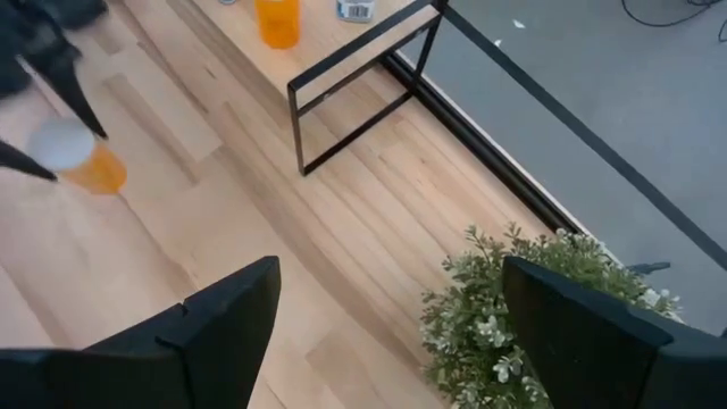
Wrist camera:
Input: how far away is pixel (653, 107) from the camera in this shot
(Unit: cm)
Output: Approximately 168.6 centimeters.
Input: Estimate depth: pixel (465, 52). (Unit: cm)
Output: Maybe 166.3 centimeters.
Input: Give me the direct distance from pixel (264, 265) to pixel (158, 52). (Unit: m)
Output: I'd say 0.543 meters.
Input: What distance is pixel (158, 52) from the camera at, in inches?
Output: It's roughly 20.3 inches from the lens.
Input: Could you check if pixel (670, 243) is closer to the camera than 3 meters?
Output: Yep.
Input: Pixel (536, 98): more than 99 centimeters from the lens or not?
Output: Yep.
